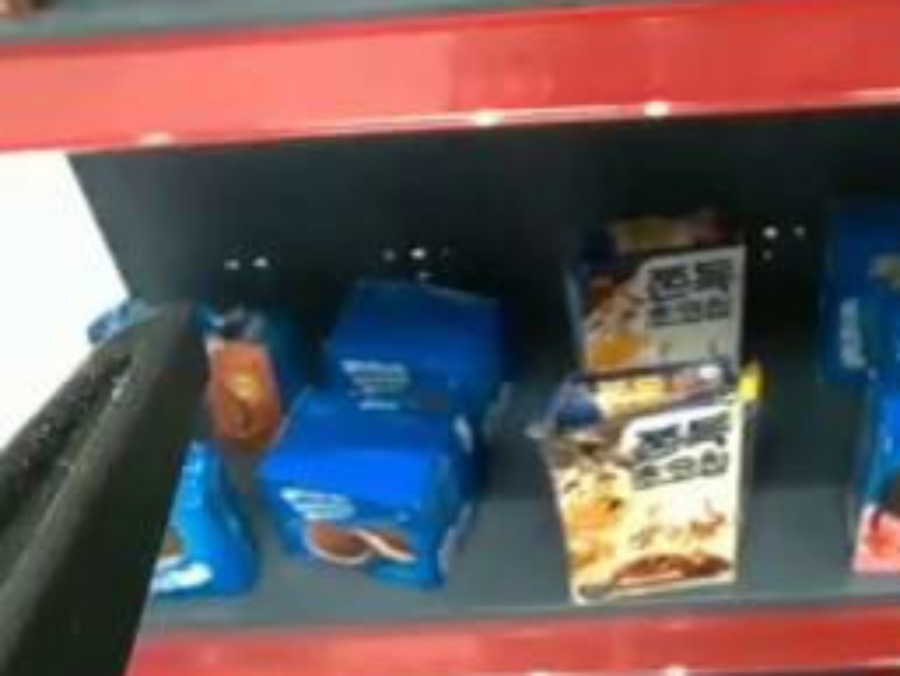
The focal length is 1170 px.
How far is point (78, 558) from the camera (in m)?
0.095
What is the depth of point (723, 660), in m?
0.742
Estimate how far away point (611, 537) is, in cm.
68.0
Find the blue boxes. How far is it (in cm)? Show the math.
Pixel: (386, 453)
Edges: (260, 464), (469, 506)
Apparent span = √((469 − 260)² + (506 − 464)²) = 213 px
Actual span ≈ 13.2 cm
Distance from the camera = focal length × actual span ÷ apparent span = 1170 × 13.2 ÷ 213 = 72.5 cm
